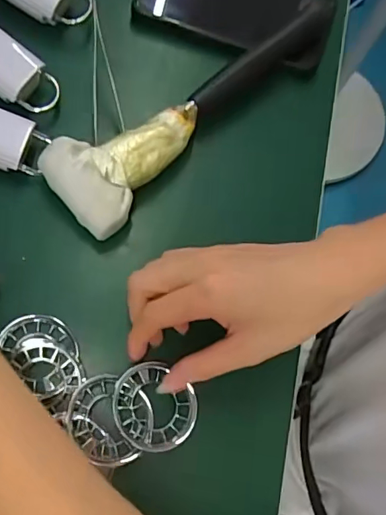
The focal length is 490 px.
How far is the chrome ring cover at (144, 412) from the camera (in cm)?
33.1
